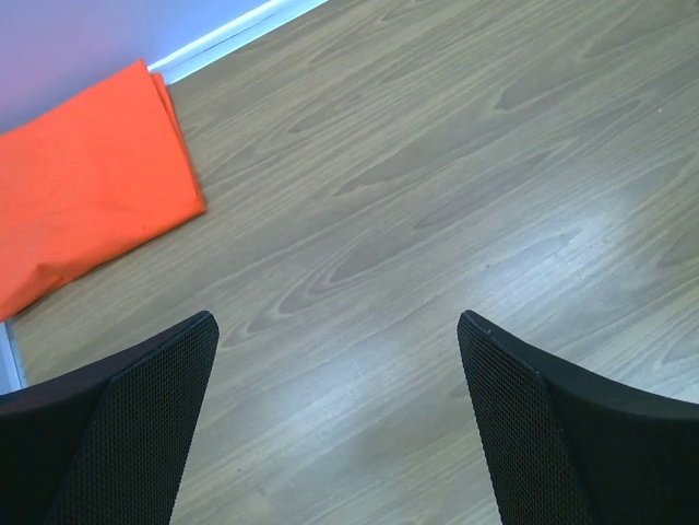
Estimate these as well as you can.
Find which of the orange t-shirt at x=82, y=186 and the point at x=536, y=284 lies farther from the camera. the orange t-shirt at x=82, y=186
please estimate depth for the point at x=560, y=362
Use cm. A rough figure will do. 10 centimetres
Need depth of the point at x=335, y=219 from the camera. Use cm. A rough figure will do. 43 centimetres
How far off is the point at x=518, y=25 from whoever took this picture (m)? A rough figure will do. 0.47 metres
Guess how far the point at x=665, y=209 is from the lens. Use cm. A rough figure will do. 39 centimetres
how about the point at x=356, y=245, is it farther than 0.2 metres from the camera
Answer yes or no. yes
